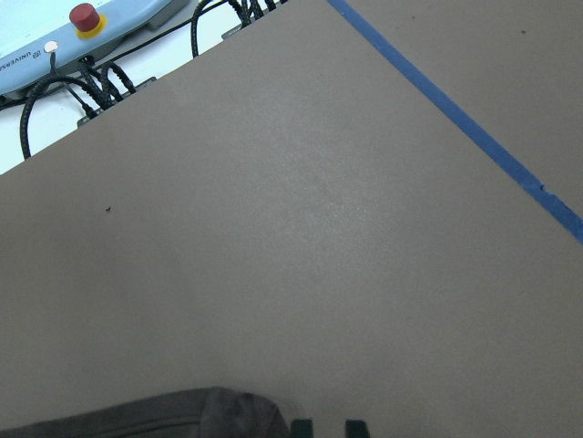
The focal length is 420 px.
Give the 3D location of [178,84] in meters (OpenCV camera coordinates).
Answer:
(-0.085, -0.099, 0.315)

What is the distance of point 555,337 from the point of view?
20.1 centimetres

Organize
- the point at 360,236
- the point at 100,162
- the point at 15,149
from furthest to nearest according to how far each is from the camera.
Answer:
the point at 15,149, the point at 100,162, the point at 360,236

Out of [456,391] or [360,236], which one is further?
[360,236]

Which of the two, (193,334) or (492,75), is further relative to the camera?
(492,75)

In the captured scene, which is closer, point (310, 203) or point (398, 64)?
point (310, 203)

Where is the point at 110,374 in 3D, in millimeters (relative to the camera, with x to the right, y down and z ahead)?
(-100, 86, 230)

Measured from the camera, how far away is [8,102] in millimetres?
486

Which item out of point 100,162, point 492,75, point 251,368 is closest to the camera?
point 251,368

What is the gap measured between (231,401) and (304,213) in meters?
0.110

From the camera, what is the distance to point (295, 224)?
0.821 feet

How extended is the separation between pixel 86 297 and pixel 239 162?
0.124m

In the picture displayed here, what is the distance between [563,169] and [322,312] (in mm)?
157

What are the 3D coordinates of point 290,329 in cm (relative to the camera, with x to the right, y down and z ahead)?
(-0.1, 6.0, 22.4)

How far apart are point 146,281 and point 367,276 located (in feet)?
0.426

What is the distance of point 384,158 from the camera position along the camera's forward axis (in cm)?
25.8

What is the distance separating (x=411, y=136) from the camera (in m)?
0.262

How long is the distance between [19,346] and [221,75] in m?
0.220

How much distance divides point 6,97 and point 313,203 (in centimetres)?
42.8

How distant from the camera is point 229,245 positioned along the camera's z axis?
252mm

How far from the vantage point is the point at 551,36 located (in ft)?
0.903

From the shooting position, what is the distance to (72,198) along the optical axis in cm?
28.7

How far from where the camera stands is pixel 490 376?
7.85 inches
